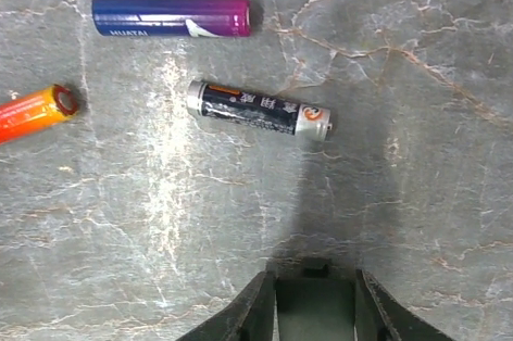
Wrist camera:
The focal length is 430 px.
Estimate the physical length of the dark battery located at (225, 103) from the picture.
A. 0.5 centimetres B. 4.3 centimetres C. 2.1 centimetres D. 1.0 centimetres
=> B.
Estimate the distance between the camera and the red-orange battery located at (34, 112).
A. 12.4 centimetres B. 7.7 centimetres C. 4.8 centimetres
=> A.
